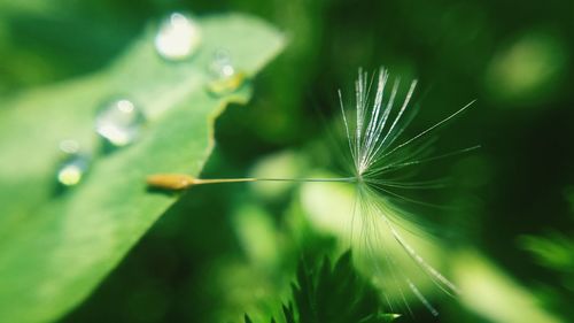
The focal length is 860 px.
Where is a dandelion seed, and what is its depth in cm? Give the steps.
Location: (374, 176)
Edges: (340, 91), (436, 314)
Apparent span = √((436 - 340)² + (314 - 91)²) = 243 px
Physical span ≈ 1.4 cm
Distance from the camera = focal length · physical span / apparent span = 860 · 1.4 / 243 = 5.0 cm
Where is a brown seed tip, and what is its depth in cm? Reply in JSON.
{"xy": [170, 182], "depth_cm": 5.1}
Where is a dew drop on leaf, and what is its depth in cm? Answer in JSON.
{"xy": [119, 122], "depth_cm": 5.7}
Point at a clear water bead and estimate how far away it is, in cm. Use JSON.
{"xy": [178, 37], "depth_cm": 6.4}
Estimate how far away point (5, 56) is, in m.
0.07
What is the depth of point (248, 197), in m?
0.06
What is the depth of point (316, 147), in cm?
6.3
